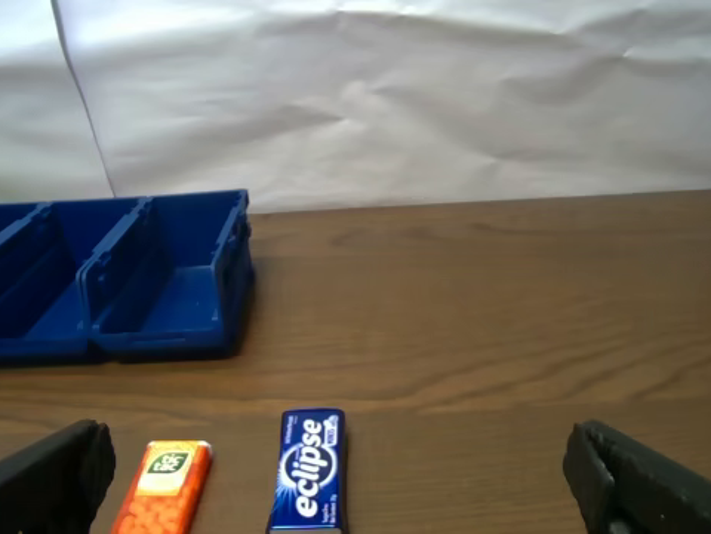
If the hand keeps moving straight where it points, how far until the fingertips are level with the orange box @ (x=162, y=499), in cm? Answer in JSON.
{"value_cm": 9.5}

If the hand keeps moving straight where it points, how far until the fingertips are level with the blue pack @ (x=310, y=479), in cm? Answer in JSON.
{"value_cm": 10.1}

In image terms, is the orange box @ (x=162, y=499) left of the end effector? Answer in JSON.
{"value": true}

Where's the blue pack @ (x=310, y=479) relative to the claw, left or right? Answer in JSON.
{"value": "left"}

